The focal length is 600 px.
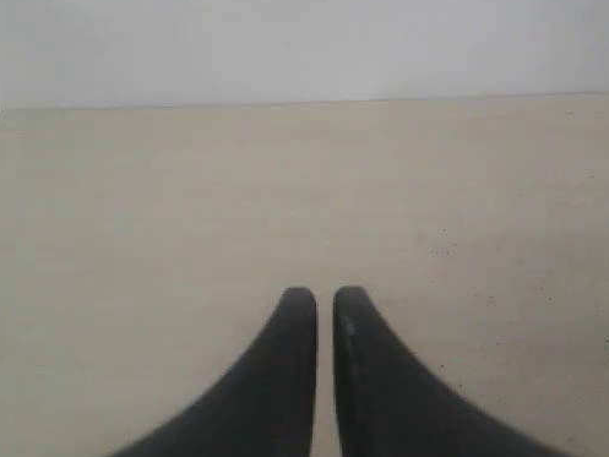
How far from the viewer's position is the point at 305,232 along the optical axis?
472 mm

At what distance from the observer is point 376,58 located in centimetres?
63.7

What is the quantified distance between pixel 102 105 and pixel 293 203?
1.074 feet

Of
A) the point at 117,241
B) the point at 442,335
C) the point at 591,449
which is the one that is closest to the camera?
the point at 591,449

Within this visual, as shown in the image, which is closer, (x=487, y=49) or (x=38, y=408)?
(x=38, y=408)

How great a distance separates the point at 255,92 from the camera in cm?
67.8

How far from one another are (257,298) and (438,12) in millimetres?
366

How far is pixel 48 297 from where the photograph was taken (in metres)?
0.429

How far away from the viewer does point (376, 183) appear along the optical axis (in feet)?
1.724

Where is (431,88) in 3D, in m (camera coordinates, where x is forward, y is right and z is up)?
(0.651, 0.140, 0.154)

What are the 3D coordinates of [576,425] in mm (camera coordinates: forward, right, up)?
(316, 140, -101)

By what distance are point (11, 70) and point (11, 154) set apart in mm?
148

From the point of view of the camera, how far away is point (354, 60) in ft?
2.106

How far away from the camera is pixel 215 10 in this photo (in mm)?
627

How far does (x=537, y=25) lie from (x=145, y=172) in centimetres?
41.4

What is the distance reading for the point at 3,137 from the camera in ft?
2.113

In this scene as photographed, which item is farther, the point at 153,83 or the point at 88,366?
the point at 153,83

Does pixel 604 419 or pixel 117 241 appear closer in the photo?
pixel 604 419

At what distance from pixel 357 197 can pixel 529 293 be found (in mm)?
166

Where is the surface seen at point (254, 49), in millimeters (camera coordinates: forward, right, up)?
(648, -55, 194)

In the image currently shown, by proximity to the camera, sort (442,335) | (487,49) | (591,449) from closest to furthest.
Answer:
(591,449) → (442,335) → (487,49)

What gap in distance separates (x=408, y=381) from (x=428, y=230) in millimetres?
387

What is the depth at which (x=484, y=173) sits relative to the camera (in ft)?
1.732
